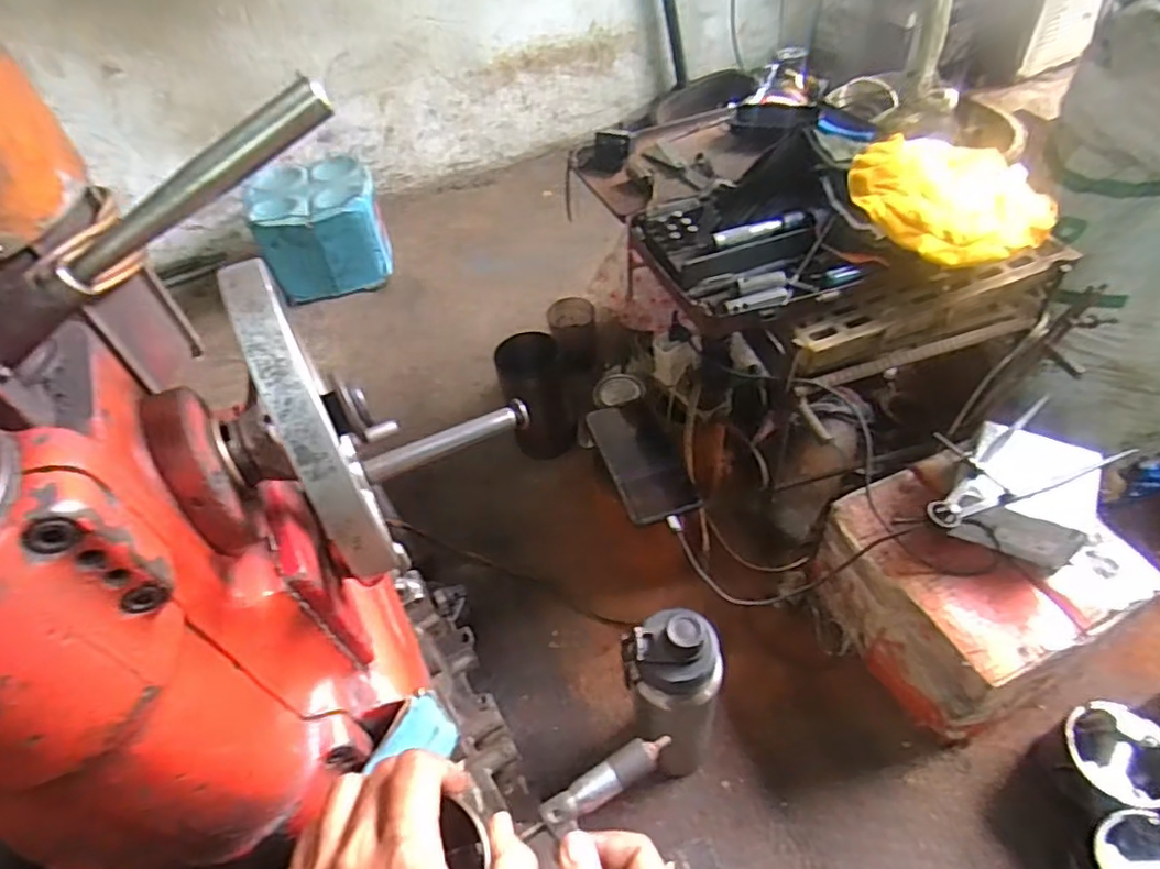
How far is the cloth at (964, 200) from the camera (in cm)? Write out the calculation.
Edge pixels: (847, 186), (1057, 221)
Actual span: about 20.3 cm
Apparent span = sqrt((1057 - 847)^2 + (221 - 186)^2) = 213 px
Focal length: about 670 px
Distance = focal length * actual span / apparent span = 670 * 20.3 / 213 = 63.9 cm
